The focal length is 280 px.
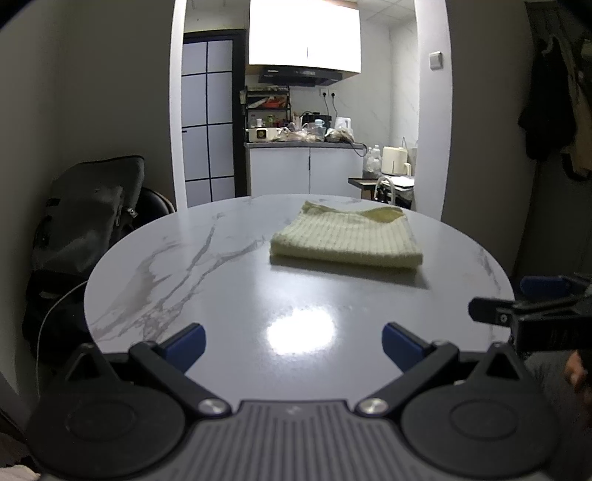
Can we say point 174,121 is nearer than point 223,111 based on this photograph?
Yes

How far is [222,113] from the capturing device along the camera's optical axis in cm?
227.7

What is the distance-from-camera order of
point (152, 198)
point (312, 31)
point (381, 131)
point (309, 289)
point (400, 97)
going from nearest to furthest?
point (309, 289), point (152, 198), point (312, 31), point (400, 97), point (381, 131)

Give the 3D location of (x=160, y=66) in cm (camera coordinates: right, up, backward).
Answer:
(-44.4, 65.5, -66.5)

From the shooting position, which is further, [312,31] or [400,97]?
[400,97]

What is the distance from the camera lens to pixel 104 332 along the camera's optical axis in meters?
0.187

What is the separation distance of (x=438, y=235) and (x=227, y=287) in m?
0.340

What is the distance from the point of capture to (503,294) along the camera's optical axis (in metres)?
0.239

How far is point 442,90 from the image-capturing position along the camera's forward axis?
0.960 meters

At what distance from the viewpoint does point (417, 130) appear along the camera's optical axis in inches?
86.76

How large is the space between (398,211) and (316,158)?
190.3 cm

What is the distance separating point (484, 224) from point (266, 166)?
1.629m

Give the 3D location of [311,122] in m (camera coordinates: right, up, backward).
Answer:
(0.169, 1.245, -2.241)

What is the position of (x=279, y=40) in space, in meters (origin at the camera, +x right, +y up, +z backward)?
(-0.107, 1.814, -1.709)

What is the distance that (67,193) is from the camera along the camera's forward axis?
58.8cm

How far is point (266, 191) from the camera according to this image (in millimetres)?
2187

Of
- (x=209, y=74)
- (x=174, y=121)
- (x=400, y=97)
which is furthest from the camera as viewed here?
(x=400, y=97)

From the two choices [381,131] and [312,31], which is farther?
[381,131]

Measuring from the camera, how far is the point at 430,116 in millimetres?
1093

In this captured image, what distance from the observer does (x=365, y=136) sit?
8.483ft

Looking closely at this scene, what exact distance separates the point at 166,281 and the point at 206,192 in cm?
253.5

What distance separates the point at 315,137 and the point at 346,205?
1.848 meters

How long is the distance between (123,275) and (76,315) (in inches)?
15.49
